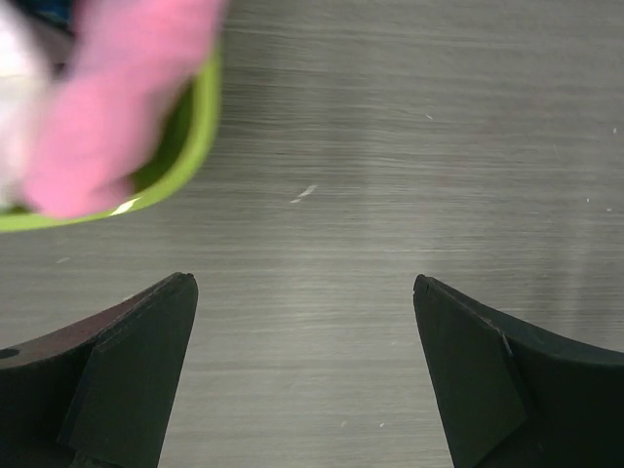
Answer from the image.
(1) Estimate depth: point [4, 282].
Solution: Around 288 mm
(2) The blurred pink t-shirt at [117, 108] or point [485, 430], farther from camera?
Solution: The blurred pink t-shirt at [117, 108]
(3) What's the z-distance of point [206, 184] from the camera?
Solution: Around 287 mm
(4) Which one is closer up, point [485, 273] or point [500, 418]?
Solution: Point [500, 418]
